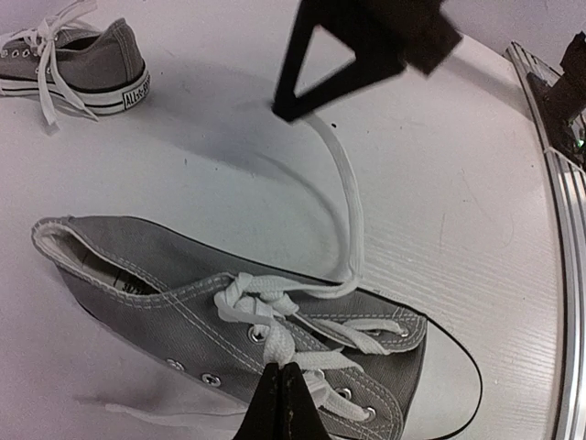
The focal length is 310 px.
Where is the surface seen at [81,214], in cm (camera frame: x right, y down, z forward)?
(-14.4, 0.0, 18.8)

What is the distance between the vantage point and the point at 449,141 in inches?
11.01

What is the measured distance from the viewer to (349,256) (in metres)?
0.206

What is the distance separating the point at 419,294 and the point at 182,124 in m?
0.223

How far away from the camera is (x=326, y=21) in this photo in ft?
0.433

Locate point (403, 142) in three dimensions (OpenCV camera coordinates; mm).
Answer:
(108, -65, 265)

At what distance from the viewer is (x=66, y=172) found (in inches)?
7.90

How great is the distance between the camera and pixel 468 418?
12.4cm

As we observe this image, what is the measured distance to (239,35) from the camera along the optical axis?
1.015 feet

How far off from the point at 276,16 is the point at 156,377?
400mm

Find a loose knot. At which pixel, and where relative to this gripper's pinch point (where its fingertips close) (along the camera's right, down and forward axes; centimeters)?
(247, 295), offset (-1.6, -1.8, 3.2)

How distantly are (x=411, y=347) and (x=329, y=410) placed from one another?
0.052m

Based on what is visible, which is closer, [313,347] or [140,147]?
[313,347]

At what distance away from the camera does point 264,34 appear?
1.038 ft

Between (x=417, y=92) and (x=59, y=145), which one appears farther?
(x=417, y=92)

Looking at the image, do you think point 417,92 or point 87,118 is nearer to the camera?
point 87,118

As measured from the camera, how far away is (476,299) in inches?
8.04

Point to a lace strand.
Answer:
(275, 344)

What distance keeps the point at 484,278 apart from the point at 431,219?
0.221 feet

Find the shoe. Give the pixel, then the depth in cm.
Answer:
[350,192], 23.0 cm
